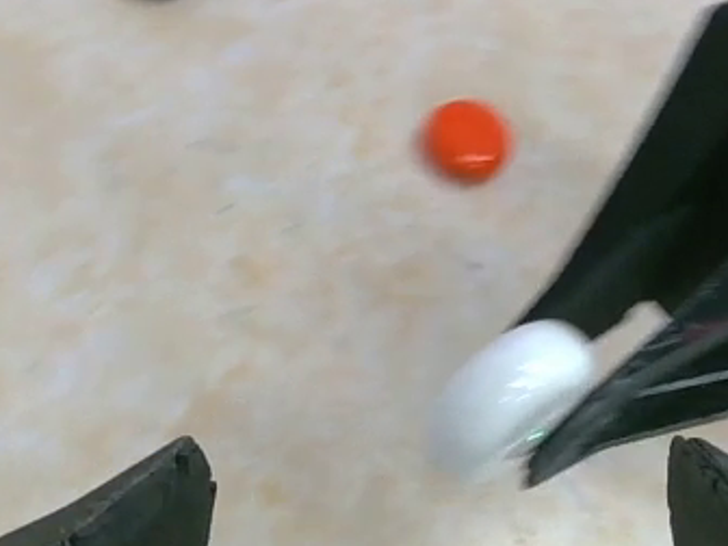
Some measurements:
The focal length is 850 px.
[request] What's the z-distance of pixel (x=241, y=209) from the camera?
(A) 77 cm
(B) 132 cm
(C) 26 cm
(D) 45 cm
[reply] D
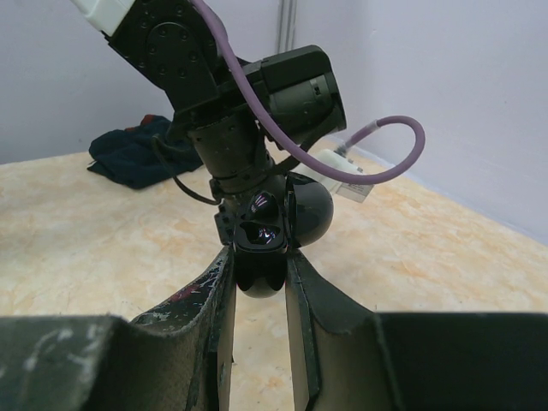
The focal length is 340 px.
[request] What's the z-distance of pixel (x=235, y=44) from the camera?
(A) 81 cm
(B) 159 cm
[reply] A
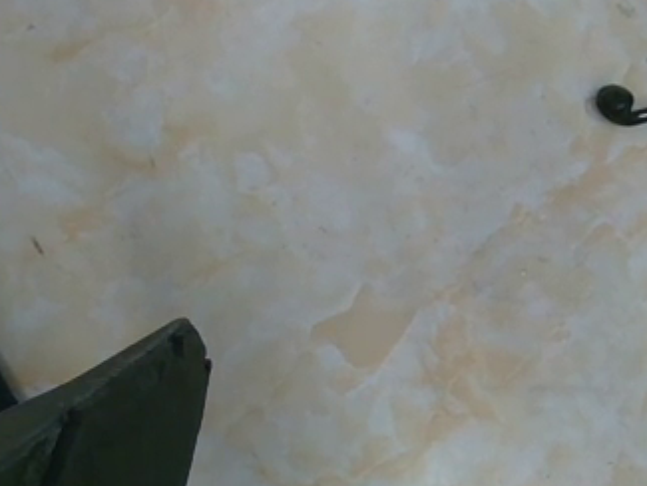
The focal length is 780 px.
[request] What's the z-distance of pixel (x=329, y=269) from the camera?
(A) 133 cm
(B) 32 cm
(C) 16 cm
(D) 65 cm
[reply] B
